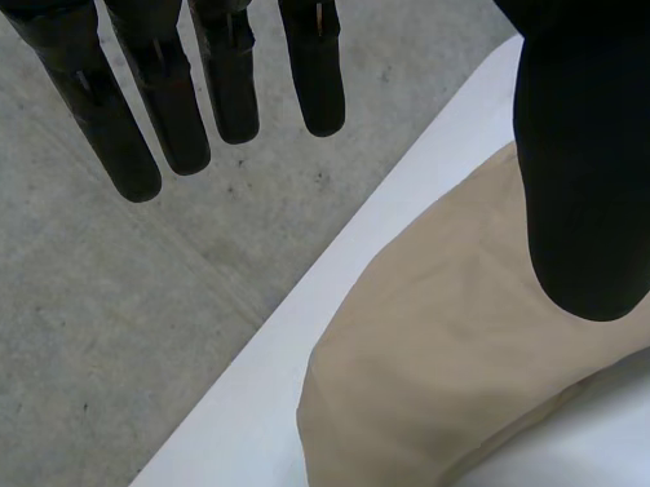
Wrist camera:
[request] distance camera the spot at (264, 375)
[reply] Somewhere near 0.543 metres.
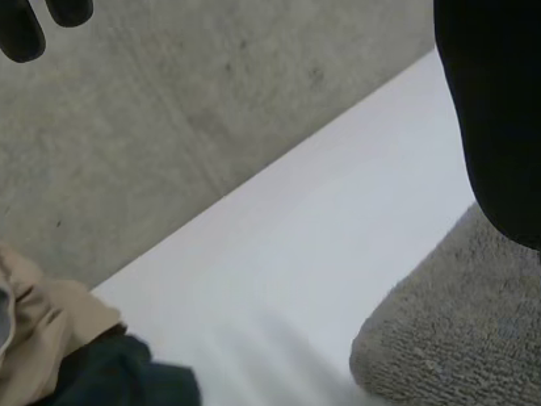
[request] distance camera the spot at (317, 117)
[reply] Somewhere near 0.781 metres.
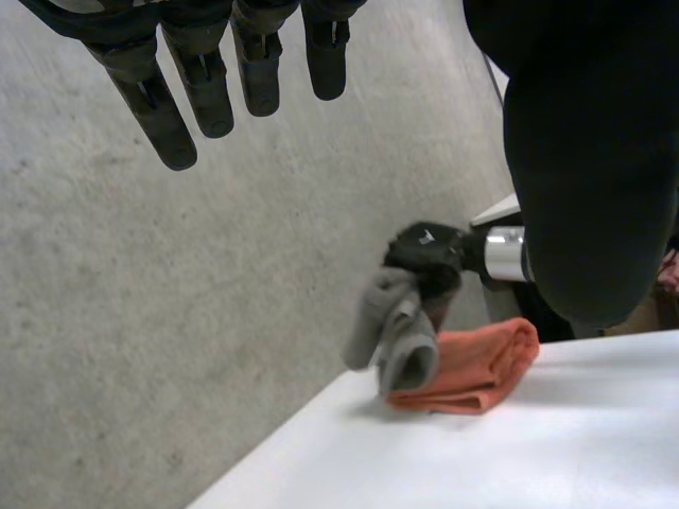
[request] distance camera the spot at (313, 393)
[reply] Somewhere near 0.898 metres.
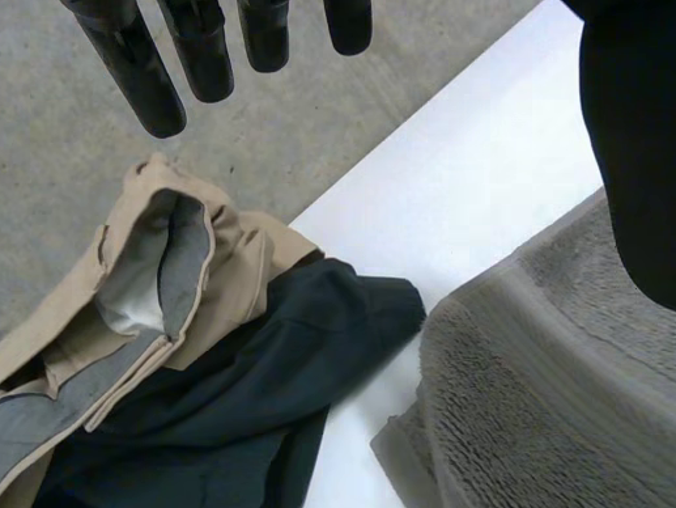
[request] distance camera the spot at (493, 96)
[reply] Somewhere near 0.526 metres.
